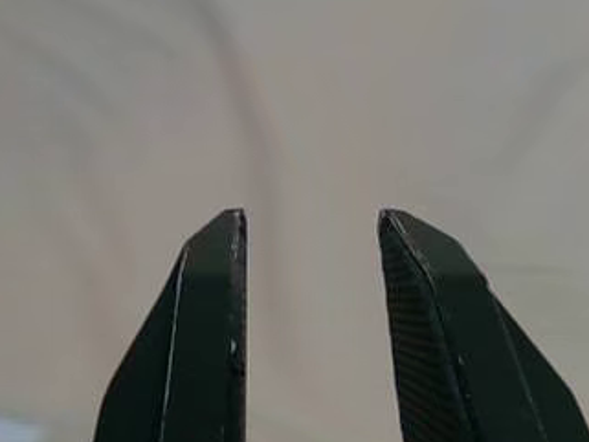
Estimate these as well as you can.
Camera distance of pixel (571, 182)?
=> It's 20.5 in away.
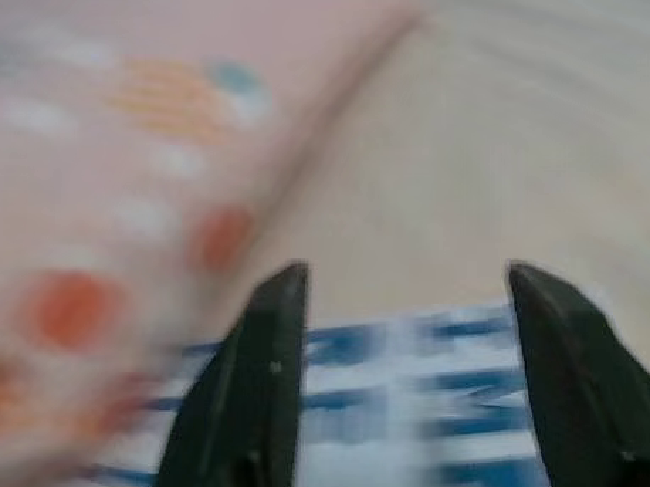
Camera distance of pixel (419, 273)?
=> It's 11.2 in away.
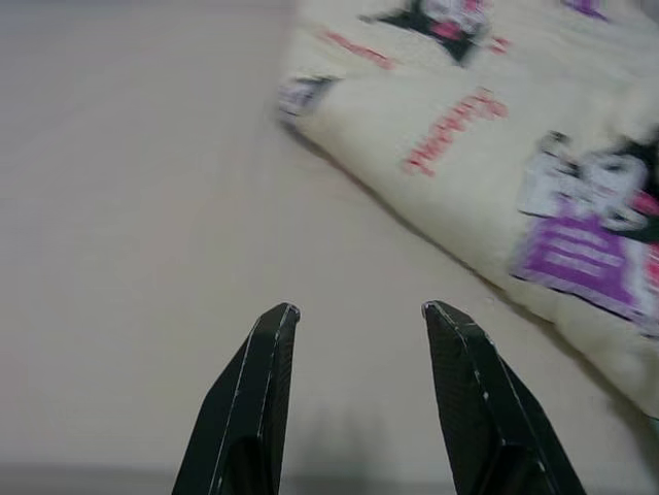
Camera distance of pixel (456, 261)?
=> It's 19.6 in away.
